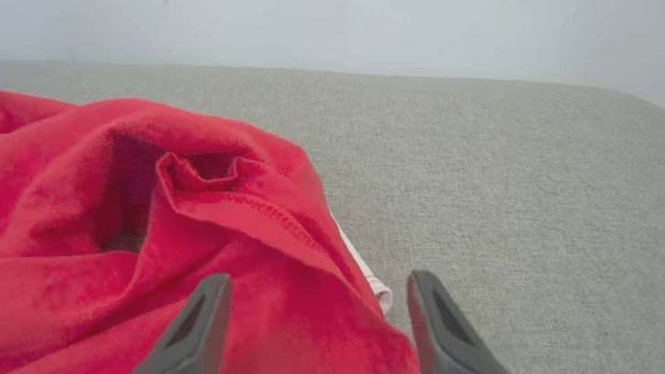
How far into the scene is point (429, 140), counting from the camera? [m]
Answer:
Estimated at 0.305 m.
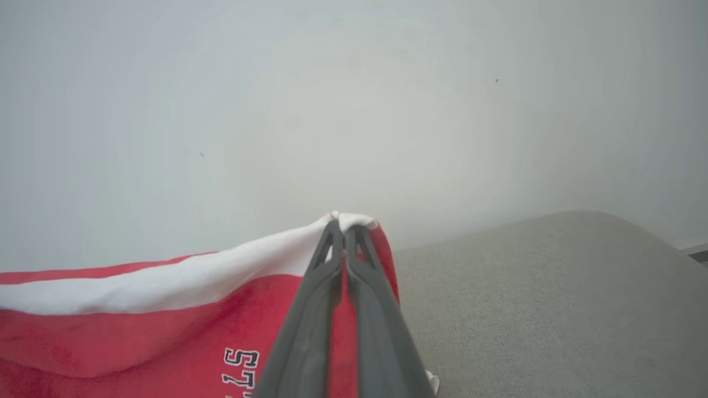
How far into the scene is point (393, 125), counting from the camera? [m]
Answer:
Estimated at 0.518 m.
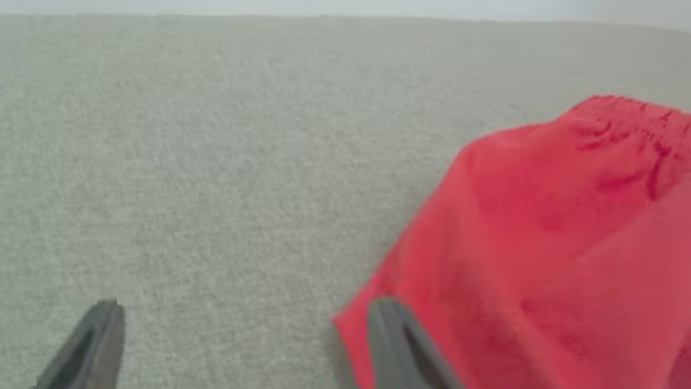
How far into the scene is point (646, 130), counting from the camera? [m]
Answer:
Estimated at 0.232 m.
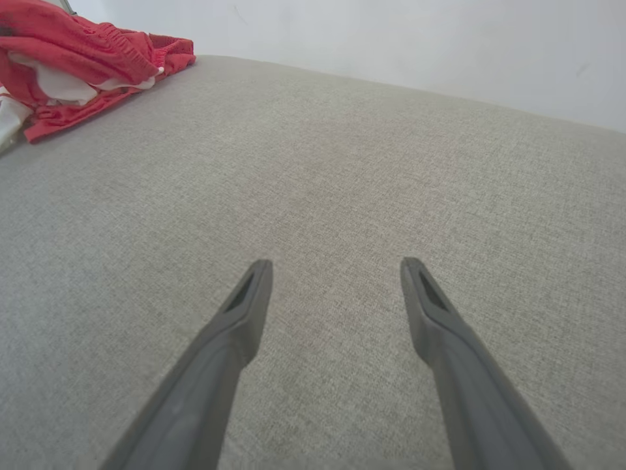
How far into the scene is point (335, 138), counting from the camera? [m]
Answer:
Estimated at 0.261 m.
